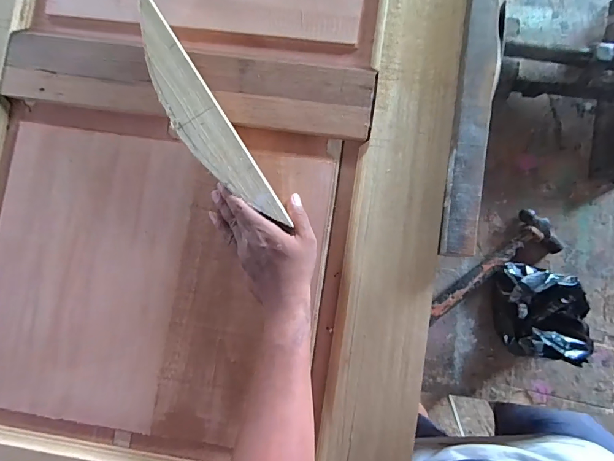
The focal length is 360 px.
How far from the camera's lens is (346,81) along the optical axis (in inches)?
19.18

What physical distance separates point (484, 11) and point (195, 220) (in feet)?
1.570

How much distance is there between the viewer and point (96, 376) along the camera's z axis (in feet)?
1.627

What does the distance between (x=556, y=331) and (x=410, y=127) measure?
33.0 centimetres

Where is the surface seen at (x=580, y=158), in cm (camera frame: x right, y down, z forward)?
(43.5, -11.5, 56.2)

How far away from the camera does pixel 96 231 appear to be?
0.505m

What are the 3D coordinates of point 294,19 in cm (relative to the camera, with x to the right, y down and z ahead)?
(-1.9, -30.6, 51.0)

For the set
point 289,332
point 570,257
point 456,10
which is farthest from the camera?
point 570,257

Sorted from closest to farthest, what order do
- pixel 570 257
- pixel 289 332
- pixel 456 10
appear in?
pixel 289 332
pixel 456 10
pixel 570 257

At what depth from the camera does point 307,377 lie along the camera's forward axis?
1.350 ft

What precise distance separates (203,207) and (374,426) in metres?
0.369

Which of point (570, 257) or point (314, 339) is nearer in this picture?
point (314, 339)

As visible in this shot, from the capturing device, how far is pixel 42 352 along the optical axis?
507 millimetres

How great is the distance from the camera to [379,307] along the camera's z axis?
18.56 inches

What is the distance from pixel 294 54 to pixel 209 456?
567 mm

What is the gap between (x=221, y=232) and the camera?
0.491 metres

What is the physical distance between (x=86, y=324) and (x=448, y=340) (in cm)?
53.0

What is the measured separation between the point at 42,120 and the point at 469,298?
27.43 inches

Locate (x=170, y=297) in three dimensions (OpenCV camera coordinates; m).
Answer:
(-0.188, 0.091, 0.494)

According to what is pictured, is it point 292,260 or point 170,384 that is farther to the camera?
point 170,384

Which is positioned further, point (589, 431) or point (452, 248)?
point (589, 431)

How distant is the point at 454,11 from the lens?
49.1cm

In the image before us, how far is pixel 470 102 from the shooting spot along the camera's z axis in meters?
0.456
